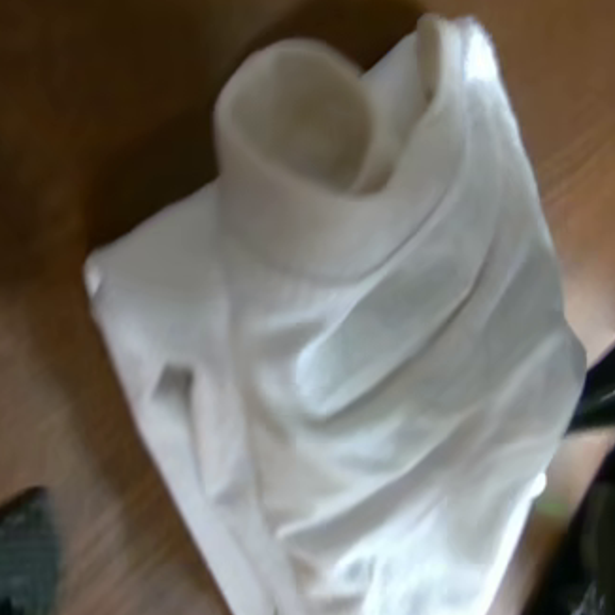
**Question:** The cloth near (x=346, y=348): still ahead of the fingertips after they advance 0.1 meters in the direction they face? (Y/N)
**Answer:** N

